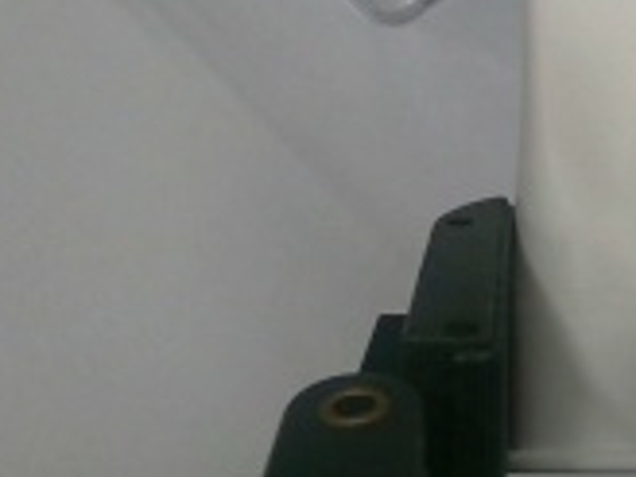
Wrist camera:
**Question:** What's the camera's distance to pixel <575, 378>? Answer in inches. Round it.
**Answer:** 3 in.

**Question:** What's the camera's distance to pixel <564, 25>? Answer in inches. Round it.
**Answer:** 3 in.

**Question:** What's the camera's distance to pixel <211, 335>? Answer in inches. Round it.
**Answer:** 8 in.

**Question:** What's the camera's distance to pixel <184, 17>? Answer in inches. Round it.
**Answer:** 9 in.

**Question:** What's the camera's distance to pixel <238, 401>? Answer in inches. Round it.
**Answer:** 8 in.

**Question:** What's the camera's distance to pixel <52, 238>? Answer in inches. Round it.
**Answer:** 8 in.

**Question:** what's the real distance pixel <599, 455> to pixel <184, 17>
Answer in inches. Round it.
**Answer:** 7 in.

